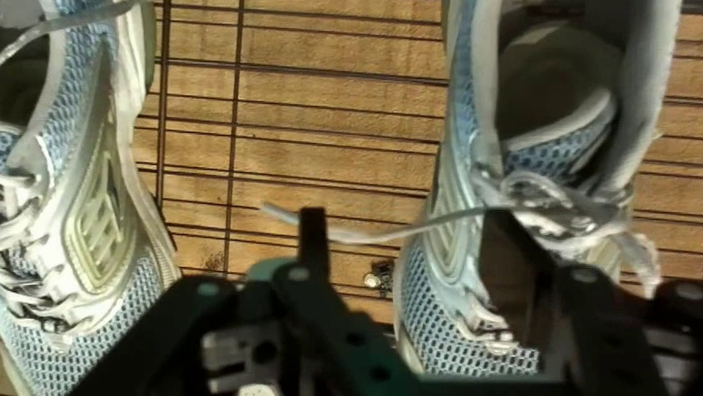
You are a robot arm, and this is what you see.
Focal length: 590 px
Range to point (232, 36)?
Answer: Estimated at 59.4 cm.
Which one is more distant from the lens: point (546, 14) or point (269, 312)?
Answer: Point (546, 14).
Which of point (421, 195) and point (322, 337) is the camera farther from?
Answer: Looks like point (421, 195).
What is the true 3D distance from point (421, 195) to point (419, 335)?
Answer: ~37.2 cm
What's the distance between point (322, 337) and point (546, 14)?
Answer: 21.7 cm
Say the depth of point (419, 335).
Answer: Close to 25.8 cm.
